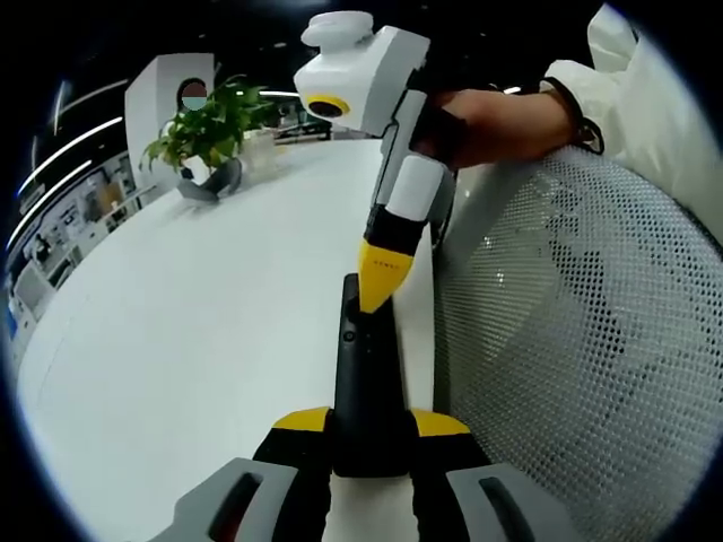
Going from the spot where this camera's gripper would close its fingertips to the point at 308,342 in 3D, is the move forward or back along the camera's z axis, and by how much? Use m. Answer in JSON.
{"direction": "forward", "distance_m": 0.040}

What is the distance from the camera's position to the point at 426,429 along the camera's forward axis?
83 millimetres

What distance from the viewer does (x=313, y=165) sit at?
0.64m

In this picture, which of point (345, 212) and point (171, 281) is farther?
point (345, 212)

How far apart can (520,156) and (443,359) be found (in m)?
0.16

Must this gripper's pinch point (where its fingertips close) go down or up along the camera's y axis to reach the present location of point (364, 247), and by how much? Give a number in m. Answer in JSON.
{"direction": "up", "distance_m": 0.073}

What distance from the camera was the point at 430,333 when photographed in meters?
0.17

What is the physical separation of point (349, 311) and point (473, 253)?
0.11m

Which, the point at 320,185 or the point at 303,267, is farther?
the point at 320,185

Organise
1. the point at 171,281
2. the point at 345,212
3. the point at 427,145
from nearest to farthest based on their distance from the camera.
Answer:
the point at 427,145, the point at 171,281, the point at 345,212

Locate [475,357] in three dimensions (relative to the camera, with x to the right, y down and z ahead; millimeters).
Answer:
(67, 44, 144)

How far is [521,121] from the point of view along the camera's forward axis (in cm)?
10.0

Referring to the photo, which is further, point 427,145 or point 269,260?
point 269,260

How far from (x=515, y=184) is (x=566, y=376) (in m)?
0.14

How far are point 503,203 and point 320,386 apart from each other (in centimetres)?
18.6

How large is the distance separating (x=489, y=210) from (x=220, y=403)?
24.9 cm

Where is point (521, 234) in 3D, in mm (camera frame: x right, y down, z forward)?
(98, -38, 134)

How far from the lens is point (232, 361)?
0.15m

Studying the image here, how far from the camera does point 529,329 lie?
11.1 cm

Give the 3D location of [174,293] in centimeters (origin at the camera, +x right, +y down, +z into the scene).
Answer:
(-23.1, 0.3, 20.6)

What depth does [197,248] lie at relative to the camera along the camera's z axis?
0.914ft

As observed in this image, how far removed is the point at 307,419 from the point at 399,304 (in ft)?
0.40

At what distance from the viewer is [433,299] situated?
0.20m

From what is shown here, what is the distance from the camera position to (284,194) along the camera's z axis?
1.379ft

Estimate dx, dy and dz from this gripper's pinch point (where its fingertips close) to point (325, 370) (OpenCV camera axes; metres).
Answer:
(-0.028, 0.002, 0.023)

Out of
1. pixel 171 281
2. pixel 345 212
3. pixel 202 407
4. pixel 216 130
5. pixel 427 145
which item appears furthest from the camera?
pixel 216 130

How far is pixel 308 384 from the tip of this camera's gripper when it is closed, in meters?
0.04
